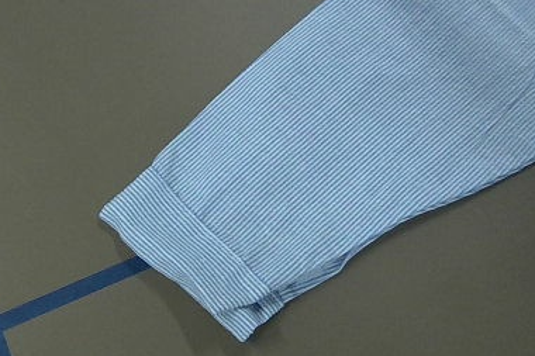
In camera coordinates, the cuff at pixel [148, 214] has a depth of 38.4 cm.
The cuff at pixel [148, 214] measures 3.5 cm across.
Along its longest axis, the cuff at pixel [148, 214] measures 11.1 cm.
